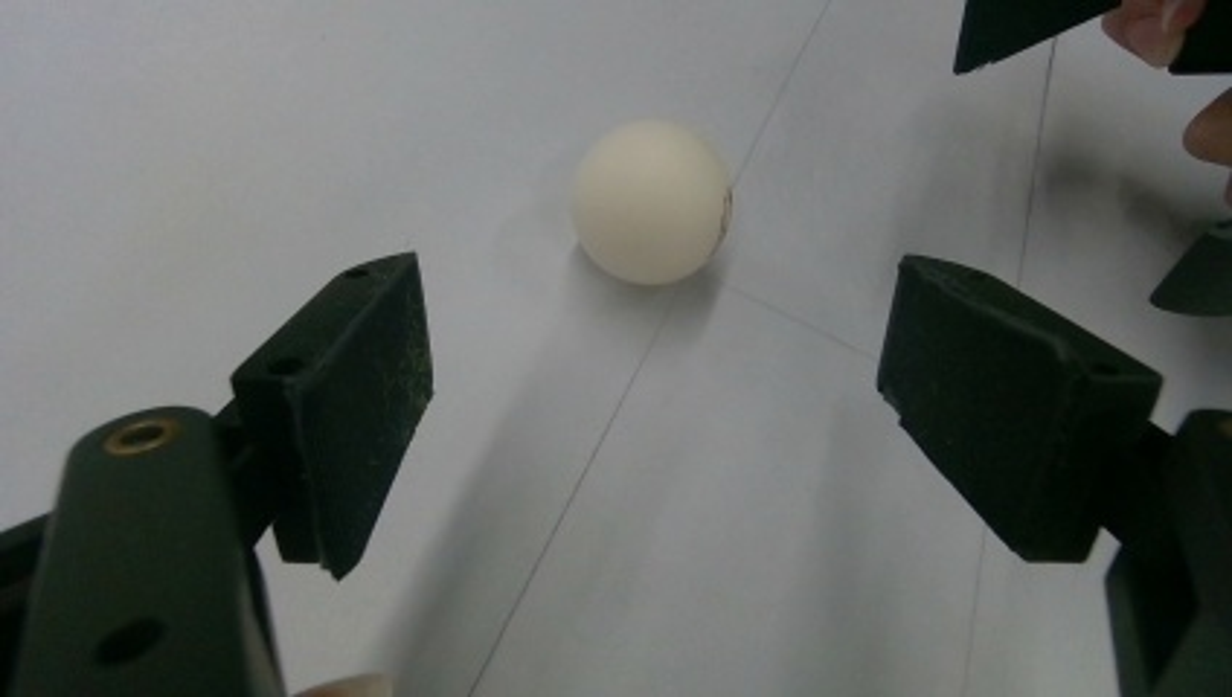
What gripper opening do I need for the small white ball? Around 3.7 cm.
